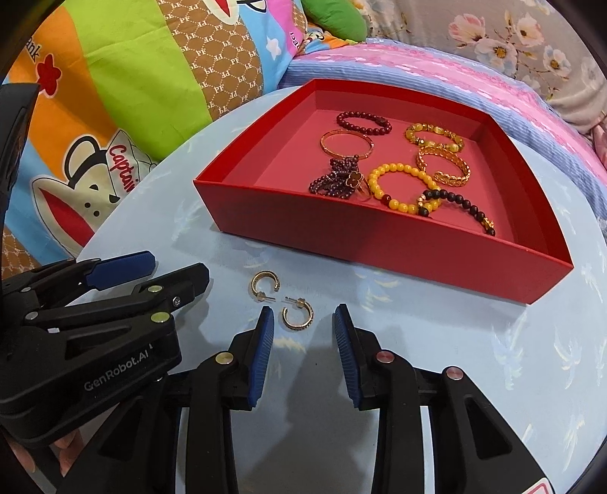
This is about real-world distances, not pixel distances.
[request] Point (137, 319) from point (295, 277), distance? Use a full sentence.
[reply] Point (137, 319) and point (295, 277) sit about 95 millimetres from each other.
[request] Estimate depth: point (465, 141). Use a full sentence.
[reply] The range from the camera to point (465, 141) is 226 millimetres.
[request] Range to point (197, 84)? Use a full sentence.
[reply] Point (197, 84) sits 259 millimetres from the camera.
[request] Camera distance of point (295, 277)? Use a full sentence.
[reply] In camera coordinates, point (295, 277) has a depth of 143 millimetres.
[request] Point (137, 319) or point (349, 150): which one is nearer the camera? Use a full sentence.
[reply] Of point (137, 319) and point (349, 150), nearest the camera position is point (137, 319).
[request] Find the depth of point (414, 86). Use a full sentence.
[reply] The z-distance from the camera to point (414, 86) is 325 millimetres.
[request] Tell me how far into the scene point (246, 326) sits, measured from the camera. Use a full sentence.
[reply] The distance between the camera and point (246, 326) comes out to 128 millimetres.
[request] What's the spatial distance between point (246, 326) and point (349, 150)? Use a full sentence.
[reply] The direct distance between point (246, 326) and point (349, 150) works out to 185 millimetres.
